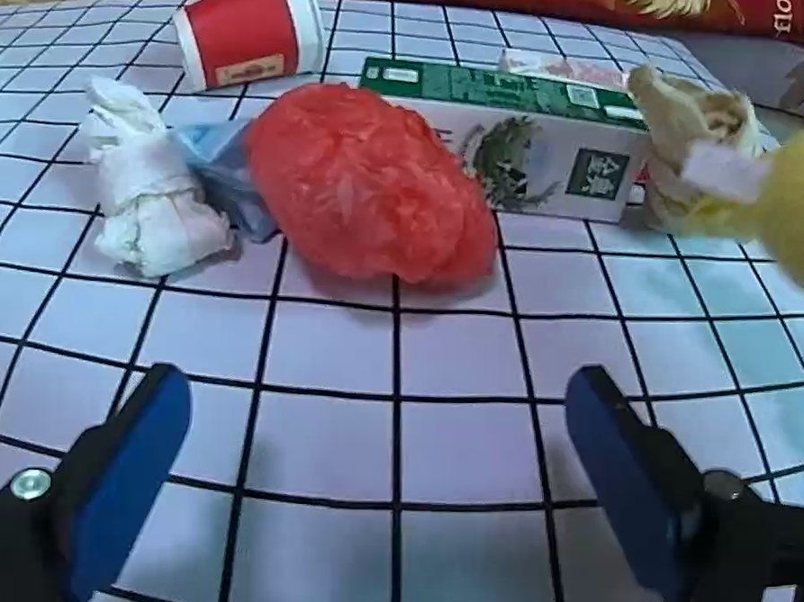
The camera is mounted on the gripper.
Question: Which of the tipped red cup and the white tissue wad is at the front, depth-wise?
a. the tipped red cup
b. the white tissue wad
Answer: b. the white tissue wad

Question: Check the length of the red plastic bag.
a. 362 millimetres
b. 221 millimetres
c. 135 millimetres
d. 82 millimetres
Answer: d. 82 millimetres

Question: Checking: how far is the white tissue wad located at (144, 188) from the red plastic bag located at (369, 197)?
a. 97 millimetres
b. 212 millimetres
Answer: a. 97 millimetres

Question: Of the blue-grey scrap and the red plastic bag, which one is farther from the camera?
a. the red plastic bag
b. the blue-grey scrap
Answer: b. the blue-grey scrap

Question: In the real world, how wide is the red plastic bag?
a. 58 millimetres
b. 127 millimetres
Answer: a. 58 millimetres

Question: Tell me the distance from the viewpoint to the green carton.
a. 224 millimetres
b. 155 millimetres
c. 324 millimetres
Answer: a. 224 millimetres

